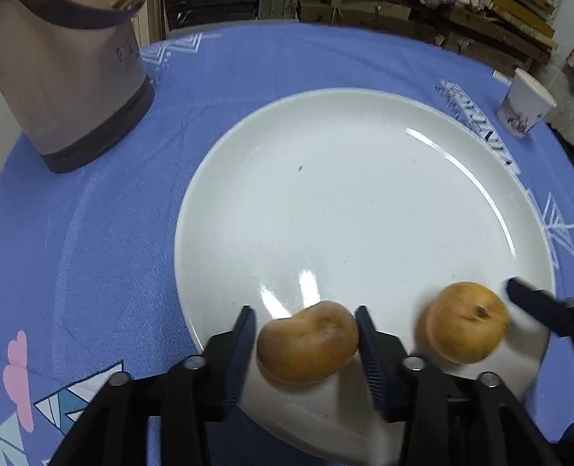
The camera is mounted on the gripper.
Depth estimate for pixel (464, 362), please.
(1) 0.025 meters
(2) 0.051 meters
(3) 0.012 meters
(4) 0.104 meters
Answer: (4) 0.104 meters
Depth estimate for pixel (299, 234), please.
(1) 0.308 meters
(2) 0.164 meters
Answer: (2) 0.164 meters
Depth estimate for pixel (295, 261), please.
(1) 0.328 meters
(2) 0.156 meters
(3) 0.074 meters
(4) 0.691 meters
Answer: (2) 0.156 meters
